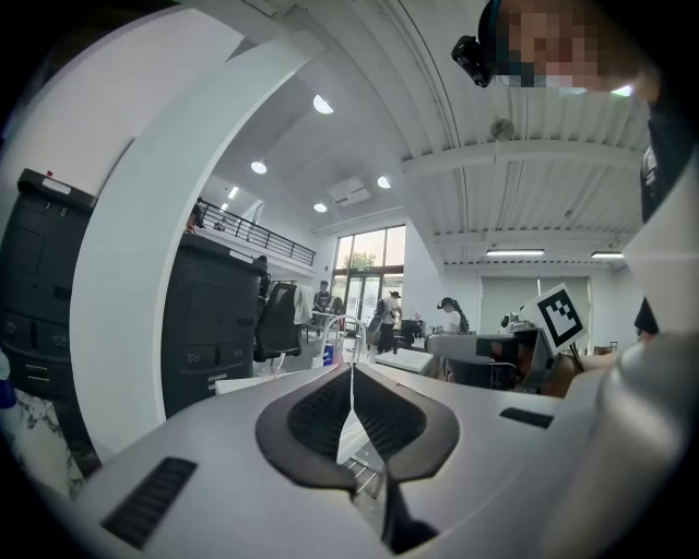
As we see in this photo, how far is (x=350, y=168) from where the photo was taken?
4611 mm

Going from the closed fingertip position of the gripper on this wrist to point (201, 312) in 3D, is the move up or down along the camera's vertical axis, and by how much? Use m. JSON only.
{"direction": "down", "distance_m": 0.080}

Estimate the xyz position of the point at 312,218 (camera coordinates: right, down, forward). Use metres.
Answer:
(-1.756, -2.893, 7.510)

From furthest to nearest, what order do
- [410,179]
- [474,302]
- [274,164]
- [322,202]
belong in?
[322,202]
[274,164]
[474,302]
[410,179]

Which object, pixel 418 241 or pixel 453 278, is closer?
pixel 453 278

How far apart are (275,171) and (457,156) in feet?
18.63

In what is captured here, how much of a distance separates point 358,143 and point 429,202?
299.7 centimetres

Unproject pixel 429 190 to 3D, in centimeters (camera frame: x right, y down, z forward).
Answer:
(114.3, -126.9, 204.9)

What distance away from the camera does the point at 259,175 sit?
5060 mm

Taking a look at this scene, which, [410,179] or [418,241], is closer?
[410,179]

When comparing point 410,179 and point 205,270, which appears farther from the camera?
point 410,179

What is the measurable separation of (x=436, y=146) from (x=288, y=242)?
6.56m

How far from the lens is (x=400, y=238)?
579.2 centimetres

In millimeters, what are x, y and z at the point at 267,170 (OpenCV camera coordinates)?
(-2869, -3777, 4765)

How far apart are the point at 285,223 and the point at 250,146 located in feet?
10.85

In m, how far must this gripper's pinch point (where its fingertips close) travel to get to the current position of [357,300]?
6.25

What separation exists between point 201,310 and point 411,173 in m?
2.15

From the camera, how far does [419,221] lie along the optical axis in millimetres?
2447

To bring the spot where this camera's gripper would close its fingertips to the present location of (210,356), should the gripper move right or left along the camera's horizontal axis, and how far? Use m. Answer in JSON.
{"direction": "left", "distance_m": 0.596}

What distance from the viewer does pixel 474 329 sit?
3.89m

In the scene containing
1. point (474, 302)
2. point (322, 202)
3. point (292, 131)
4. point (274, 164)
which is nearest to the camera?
point (292, 131)

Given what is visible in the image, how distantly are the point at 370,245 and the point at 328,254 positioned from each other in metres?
2.01

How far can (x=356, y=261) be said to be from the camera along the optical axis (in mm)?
6633

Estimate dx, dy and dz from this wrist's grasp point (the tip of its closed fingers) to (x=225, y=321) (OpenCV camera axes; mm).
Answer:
(-561, 136, 511)

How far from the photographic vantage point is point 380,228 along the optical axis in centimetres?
633.6

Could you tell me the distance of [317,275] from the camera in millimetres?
7383

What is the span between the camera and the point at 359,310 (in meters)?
6.17
